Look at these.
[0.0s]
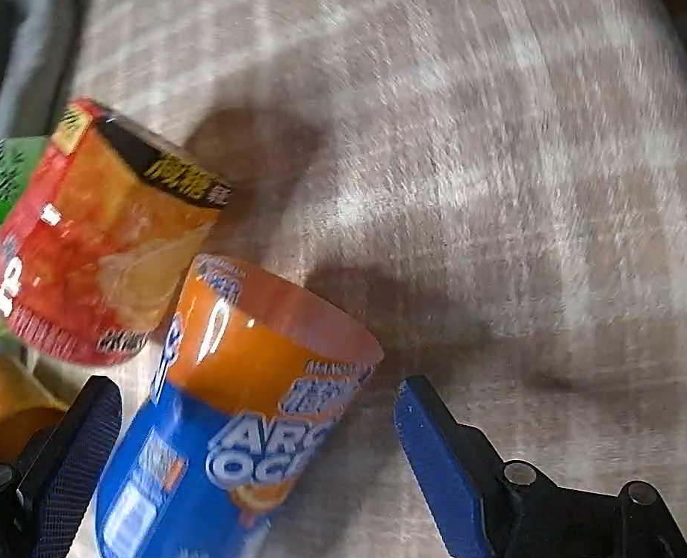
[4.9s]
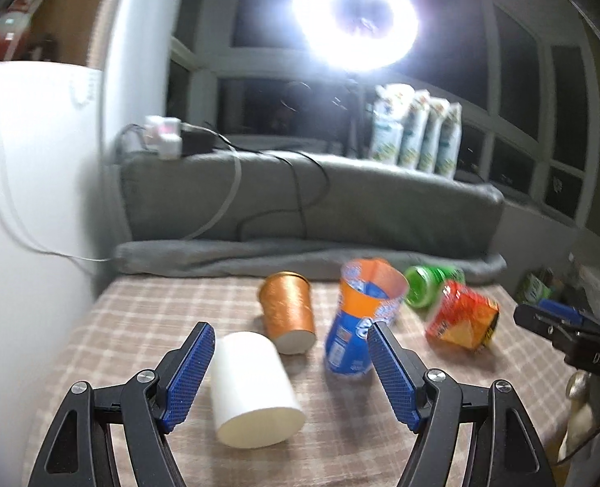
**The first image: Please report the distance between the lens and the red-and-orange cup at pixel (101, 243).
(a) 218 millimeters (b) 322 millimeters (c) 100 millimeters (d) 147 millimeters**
(d) 147 millimeters

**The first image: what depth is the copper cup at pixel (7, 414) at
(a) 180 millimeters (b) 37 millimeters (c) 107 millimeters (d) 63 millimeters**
(a) 180 millimeters

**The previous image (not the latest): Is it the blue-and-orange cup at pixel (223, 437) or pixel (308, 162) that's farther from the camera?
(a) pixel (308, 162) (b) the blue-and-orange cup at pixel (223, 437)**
(a) pixel (308, 162)

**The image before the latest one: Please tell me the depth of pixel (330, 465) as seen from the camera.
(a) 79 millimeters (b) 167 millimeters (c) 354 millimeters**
(b) 167 millimeters

